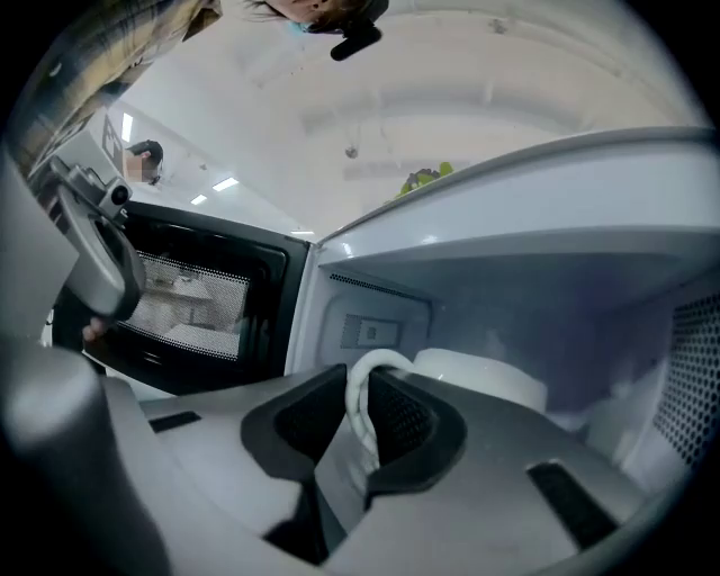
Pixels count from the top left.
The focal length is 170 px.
The surface at (353, 296) and the surface at (326, 270) differ in depth, and the closer of them is the surface at (326, 270).
The surface at (442, 340) and the surface at (416, 258) differ in depth, and the closer of them is the surface at (416, 258).
The surface at (258, 145) and the surface at (369, 264) differ in depth, and the closer of them is the surface at (369, 264).
